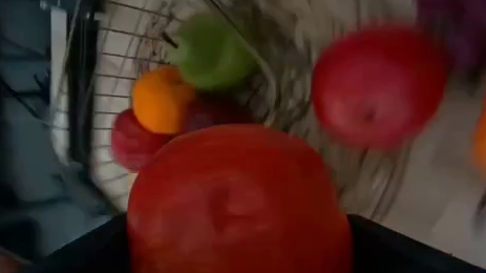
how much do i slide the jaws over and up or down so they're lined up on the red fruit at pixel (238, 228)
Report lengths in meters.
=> Left: 0.004 m; up: 0.016 m
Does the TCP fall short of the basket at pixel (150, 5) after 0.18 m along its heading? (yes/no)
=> Yes
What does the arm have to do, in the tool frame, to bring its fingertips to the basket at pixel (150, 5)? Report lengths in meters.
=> Left: 0.094 m; up: 0.109 m; forward: 0.389 m
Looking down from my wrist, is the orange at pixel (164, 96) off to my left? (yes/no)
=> Yes
